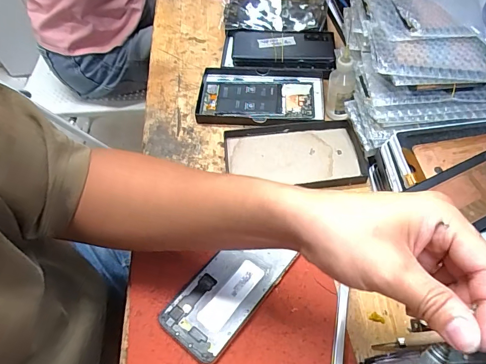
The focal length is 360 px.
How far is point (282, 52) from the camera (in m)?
0.559
